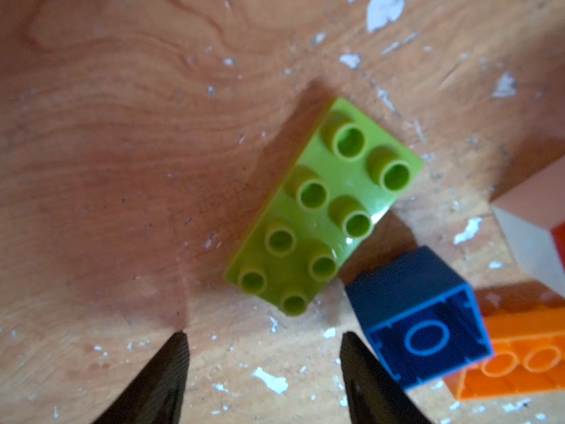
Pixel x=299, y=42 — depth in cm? roughly 6.7 cm
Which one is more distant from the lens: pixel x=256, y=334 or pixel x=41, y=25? pixel x=256, y=334
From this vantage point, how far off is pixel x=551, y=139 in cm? roughly 8.4 cm
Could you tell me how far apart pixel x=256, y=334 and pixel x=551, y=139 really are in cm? roughly 12.0 cm
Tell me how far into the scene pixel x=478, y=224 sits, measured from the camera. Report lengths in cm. roughly 9.3 cm
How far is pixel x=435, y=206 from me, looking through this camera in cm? roughly 8.9 cm
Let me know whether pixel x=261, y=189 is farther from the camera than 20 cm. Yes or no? no
